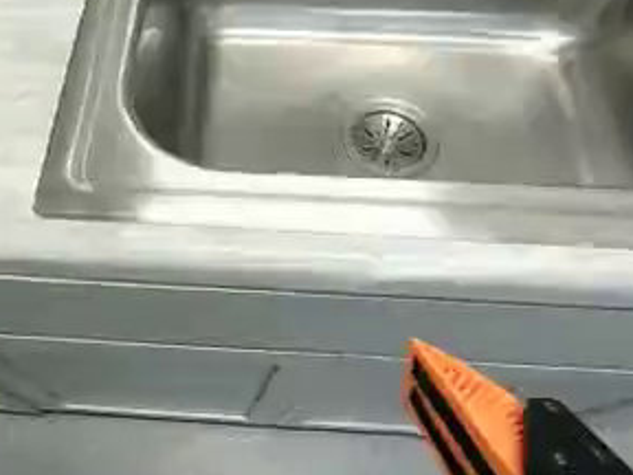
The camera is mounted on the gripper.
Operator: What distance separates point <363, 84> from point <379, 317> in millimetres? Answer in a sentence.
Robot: They're about 360 mm apart.
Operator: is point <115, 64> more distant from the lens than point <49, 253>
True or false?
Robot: True
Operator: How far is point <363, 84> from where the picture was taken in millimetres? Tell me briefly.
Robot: 674 mm from the camera.
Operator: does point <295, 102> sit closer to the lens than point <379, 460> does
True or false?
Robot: True
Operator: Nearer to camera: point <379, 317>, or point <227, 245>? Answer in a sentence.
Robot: It looks like point <227, 245> is nearer.
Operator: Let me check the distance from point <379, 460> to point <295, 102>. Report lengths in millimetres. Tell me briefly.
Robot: Somewhere around 787 mm.
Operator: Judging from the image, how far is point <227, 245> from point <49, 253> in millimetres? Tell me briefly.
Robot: About 114 mm, straight-line.
